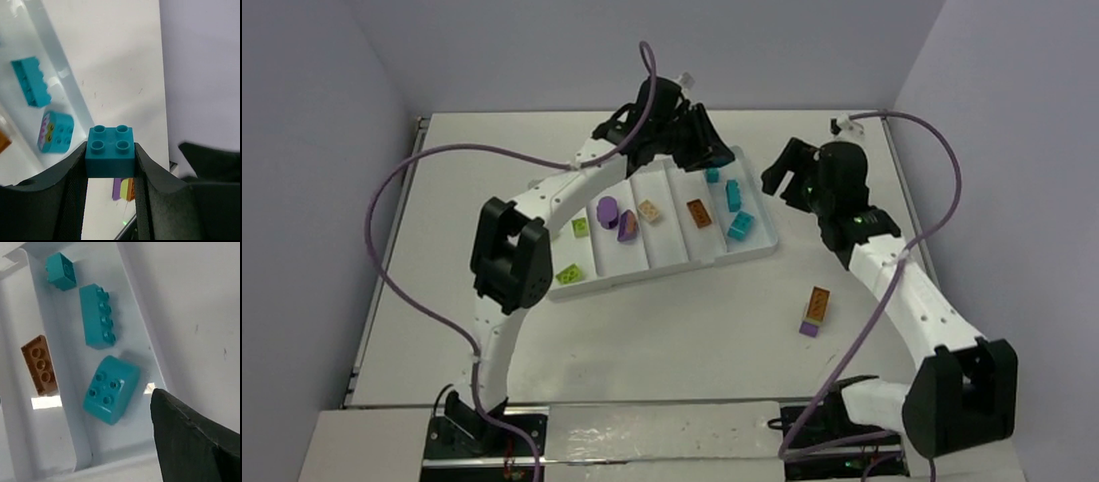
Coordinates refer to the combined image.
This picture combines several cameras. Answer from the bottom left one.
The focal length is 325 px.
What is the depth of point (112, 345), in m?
0.34
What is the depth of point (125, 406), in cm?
32.3
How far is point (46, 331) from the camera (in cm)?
35.6
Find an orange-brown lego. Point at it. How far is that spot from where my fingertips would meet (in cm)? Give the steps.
Where the fingertips would meet: at (73, 396), depth ~ 14.9 cm
Orange-brown lego: at (39, 364), depth ~ 37.5 cm
Forward = object depth - fingertip depth = 37.5 - 14.9 = 22.6 cm
Right of the fingertips ~ -4.7 cm
Down from the fingertips ~ -0.8 cm
Total distance = sqrt(forward**2 + right**2 + down**2) = sqrt(22.6**2 + (-4.7)**2 + (-0.8)**2) = 23.1 cm
